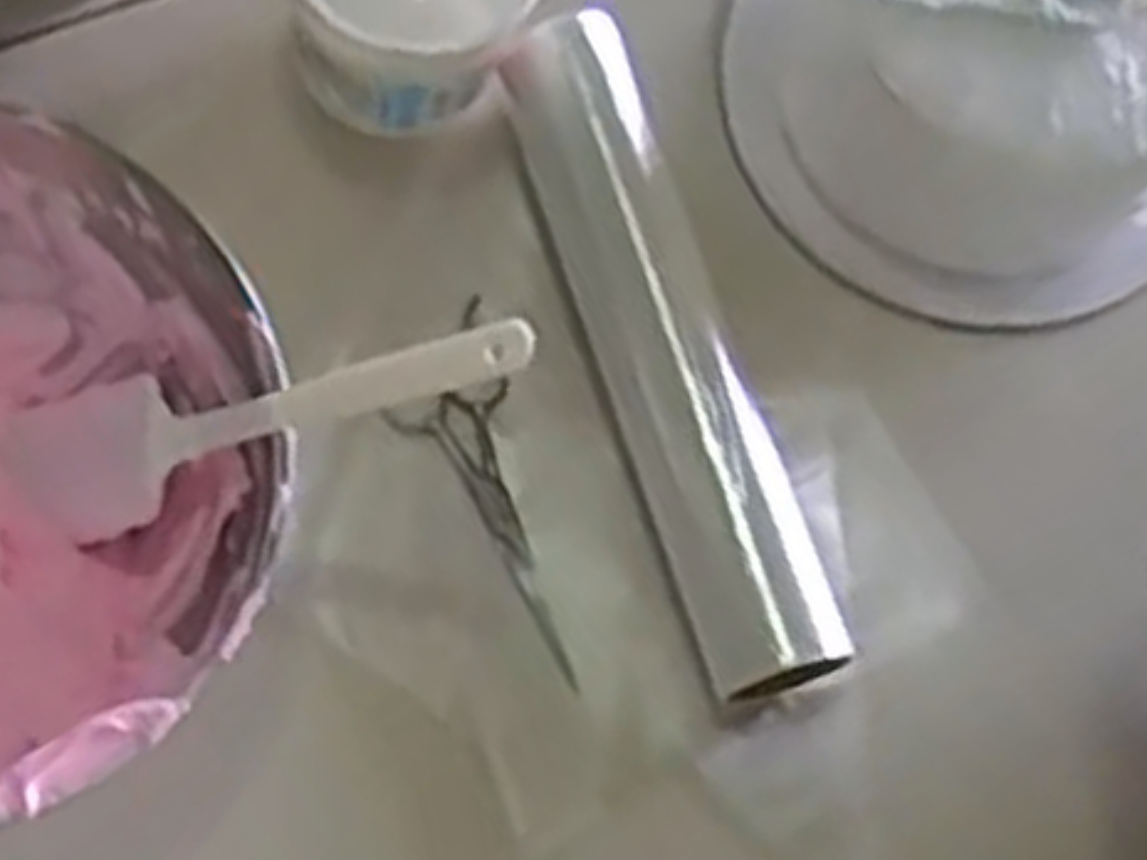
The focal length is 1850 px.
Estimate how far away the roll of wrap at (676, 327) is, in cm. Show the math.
Edge pixels: (535, 25), (790, 692)
Real span ≈ 25.4 cm
Apparent span = √((790 - 535)² + (692 - 25)²) = 714 px
Distance from the camera = focal length × real span / apparent span = 1850 × 25.4 / 714 = 65.8 cm
